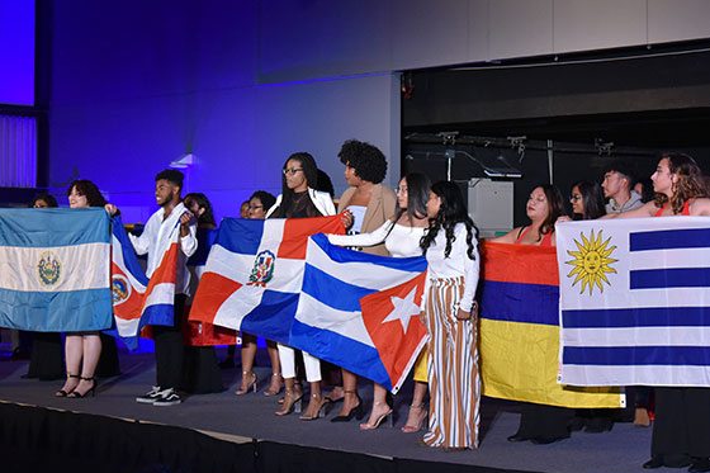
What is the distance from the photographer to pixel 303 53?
1239 cm

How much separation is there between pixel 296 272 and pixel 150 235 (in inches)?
49.3

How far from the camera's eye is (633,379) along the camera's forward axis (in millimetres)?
5634

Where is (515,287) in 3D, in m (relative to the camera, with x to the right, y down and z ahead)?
(0.97, 0.31, 6.36)

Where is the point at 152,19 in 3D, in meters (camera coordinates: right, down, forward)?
(-2.67, -2.86, 14.05)

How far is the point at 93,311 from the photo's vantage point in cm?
808

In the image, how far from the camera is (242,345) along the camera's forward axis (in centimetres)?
875

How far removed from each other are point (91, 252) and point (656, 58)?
5.67 m

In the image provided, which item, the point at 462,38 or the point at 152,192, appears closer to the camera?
the point at 462,38

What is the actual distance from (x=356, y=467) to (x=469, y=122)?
6878 millimetres

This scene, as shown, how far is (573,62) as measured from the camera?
35.2 ft

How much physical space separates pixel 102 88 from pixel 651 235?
10.8 metres

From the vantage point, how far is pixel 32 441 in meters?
6.96

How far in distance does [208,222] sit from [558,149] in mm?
6702

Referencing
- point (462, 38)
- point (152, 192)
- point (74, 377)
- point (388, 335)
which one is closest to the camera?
point (388, 335)

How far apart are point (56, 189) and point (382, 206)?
9.73 metres

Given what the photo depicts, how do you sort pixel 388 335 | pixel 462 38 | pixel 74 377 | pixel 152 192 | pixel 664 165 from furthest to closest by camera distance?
pixel 152 192 > pixel 462 38 > pixel 74 377 > pixel 388 335 > pixel 664 165

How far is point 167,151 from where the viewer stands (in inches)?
547

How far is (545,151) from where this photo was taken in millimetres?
14527

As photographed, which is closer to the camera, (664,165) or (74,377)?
(664,165)

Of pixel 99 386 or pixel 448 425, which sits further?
pixel 99 386

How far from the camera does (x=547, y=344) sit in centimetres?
625

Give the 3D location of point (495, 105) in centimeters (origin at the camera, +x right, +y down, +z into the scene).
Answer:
(151, -141, 1130)
